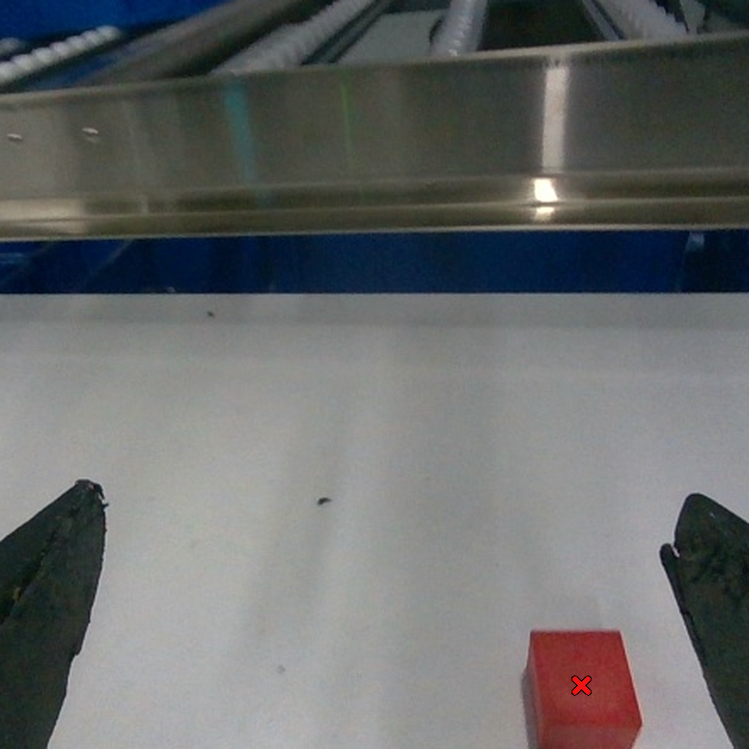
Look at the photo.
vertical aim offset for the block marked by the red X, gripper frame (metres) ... down: 0.15
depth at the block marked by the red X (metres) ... 0.24
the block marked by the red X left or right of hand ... right
